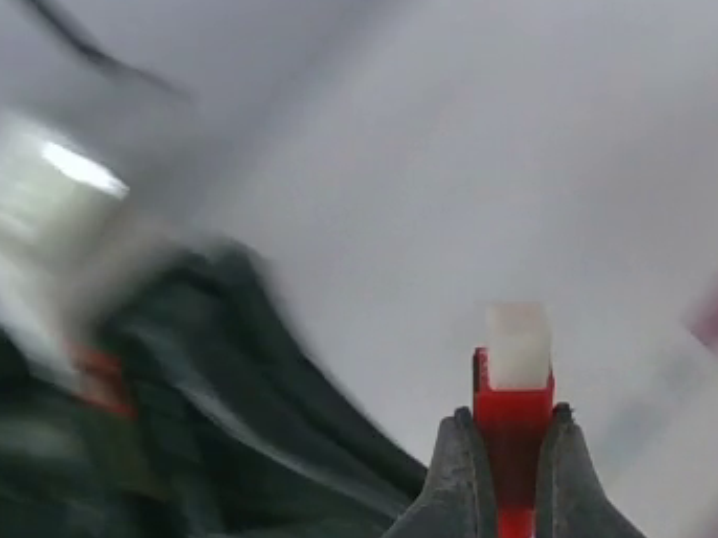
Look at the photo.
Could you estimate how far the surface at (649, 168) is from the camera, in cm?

47.7 centimetres, roughly.

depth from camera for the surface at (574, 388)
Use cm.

Somewhere near 43.8 centimetres.

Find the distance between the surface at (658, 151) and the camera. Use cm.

Maybe 47.9 centimetres.

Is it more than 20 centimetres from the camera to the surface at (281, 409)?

yes

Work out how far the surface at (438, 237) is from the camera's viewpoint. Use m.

The camera is 0.548 metres from the surface at (438, 237).

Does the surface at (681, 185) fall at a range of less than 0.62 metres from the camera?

yes

